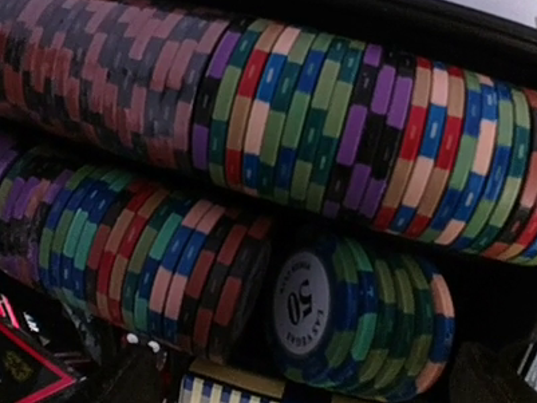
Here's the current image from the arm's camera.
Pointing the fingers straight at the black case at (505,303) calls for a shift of 0.046 m right and 0.012 m up.
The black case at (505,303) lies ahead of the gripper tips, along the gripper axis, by 0.007 m.
